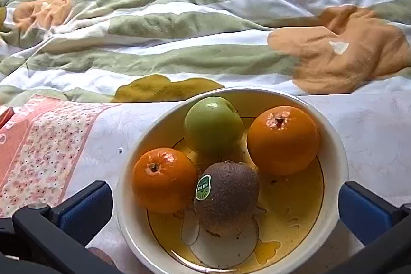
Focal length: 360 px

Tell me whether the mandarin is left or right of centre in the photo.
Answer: right
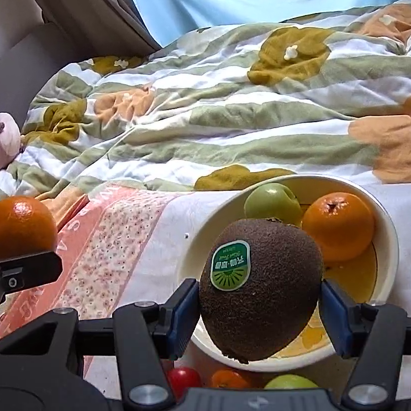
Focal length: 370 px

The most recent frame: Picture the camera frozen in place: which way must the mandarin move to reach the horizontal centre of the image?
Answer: left
